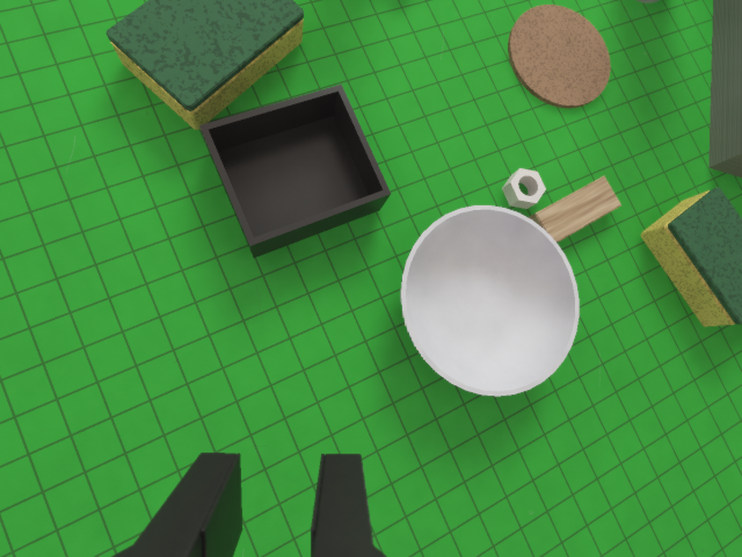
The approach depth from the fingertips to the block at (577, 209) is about 24cm.
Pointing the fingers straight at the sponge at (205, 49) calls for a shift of 8cm left and 17cm up.
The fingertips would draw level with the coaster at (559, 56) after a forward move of 29cm.
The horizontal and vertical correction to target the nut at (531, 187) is 16cm right and 8cm up.
